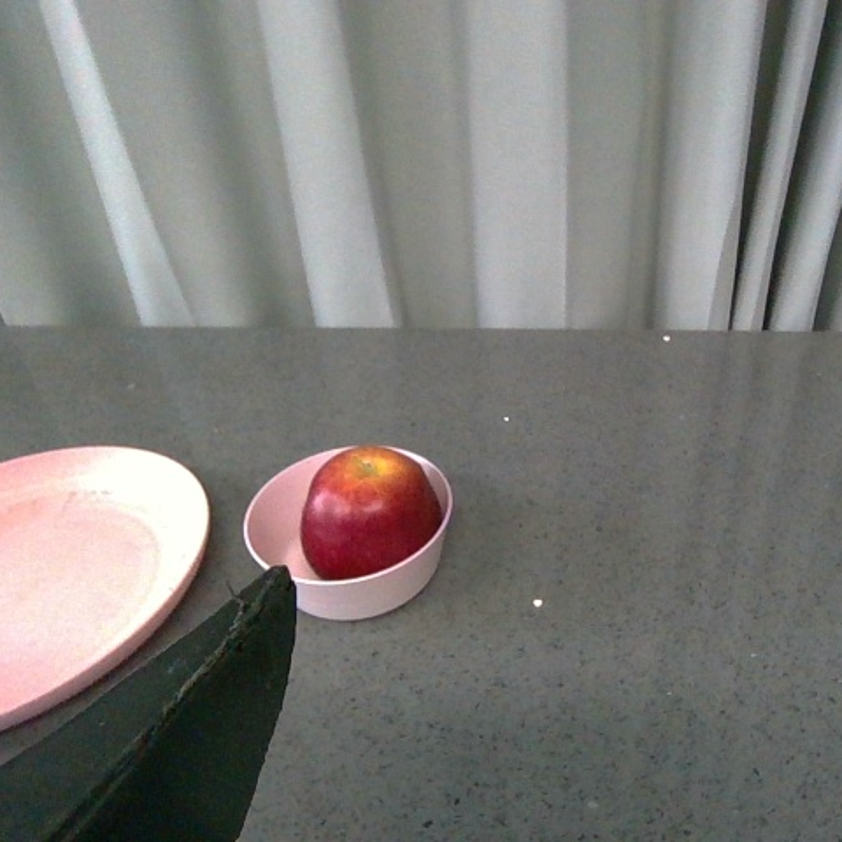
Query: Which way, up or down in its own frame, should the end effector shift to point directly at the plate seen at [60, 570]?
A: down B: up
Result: A
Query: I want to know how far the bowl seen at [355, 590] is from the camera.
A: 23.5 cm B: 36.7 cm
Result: B
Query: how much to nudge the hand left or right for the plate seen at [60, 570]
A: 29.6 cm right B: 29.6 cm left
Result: B
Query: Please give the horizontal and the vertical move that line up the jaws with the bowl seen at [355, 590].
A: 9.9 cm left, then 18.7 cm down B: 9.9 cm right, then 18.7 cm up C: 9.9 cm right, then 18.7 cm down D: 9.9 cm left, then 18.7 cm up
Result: A
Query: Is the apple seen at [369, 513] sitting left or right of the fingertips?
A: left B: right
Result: A
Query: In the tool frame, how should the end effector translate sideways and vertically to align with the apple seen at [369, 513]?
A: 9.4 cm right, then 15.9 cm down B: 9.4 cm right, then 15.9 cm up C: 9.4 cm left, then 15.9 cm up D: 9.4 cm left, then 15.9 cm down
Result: D
